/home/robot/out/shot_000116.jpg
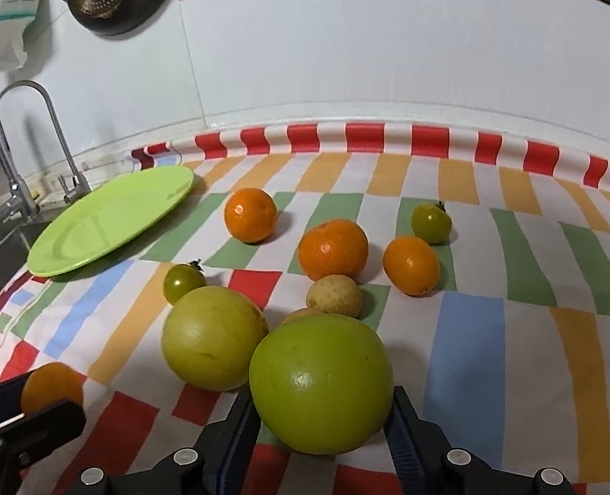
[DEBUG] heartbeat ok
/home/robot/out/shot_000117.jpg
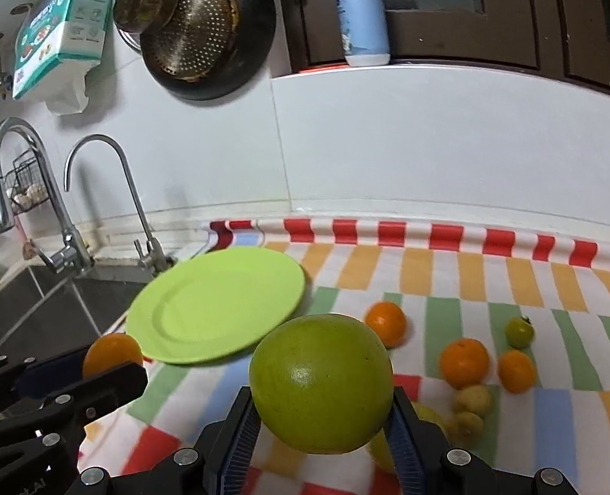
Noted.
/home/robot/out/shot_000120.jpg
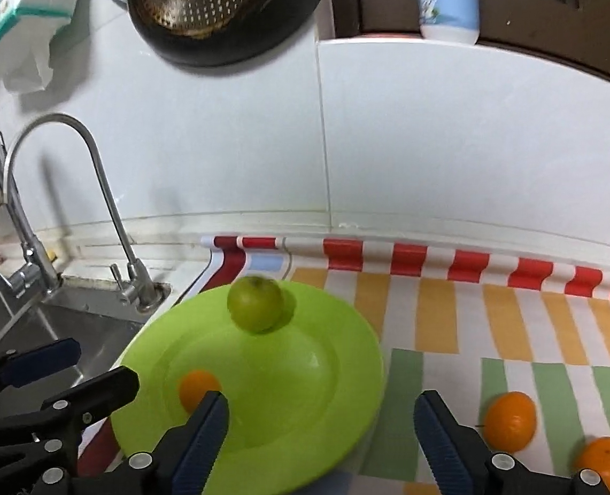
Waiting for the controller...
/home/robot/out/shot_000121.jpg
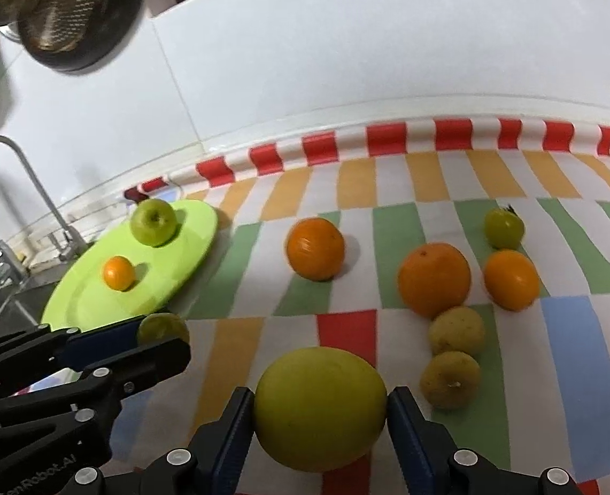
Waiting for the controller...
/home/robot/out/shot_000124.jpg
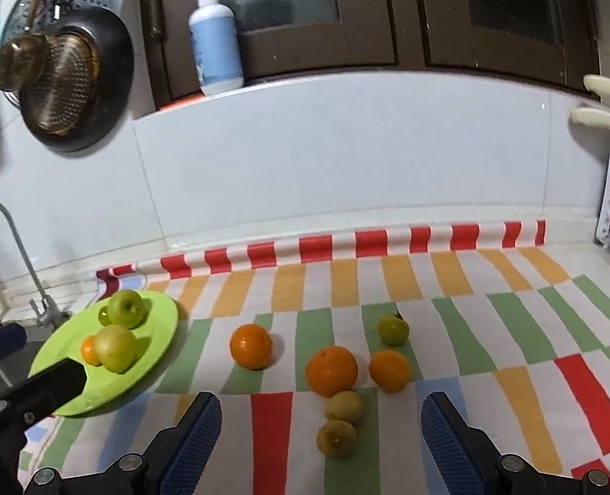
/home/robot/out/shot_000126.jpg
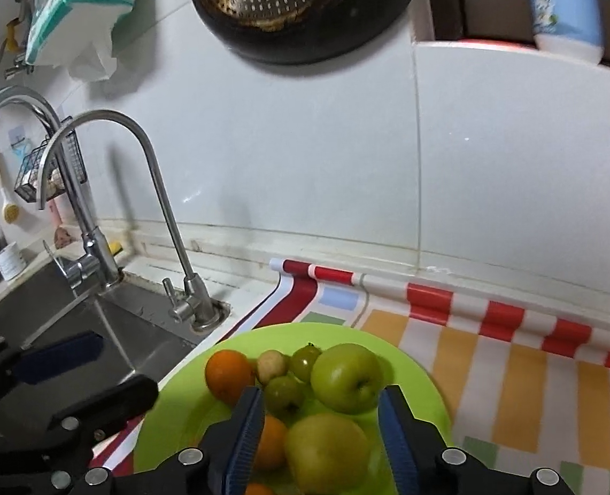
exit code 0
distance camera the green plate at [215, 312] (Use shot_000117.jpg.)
36.3 cm.
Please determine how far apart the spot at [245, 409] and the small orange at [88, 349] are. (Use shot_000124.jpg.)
It's about 20.4 cm.
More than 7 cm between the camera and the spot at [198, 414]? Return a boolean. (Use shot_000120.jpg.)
true
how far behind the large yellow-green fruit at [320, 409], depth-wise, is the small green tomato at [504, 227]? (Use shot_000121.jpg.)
Depth difference is 9.4 cm.
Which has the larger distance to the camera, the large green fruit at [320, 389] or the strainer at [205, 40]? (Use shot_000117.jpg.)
The more distant is the strainer.
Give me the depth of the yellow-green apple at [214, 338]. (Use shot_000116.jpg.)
About 12.7 cm from the camera.
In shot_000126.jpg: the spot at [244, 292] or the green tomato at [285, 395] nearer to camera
I'd say the green tomato at [285, 395].
